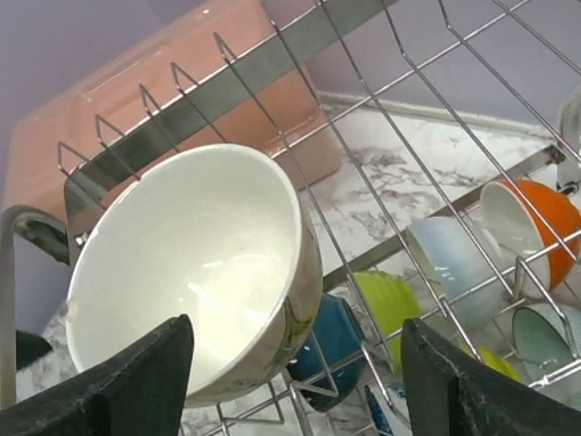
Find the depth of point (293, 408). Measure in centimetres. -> 58.6 cm
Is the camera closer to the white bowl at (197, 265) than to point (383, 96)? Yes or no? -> yes
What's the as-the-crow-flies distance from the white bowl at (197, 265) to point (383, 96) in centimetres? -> 58.0 cm
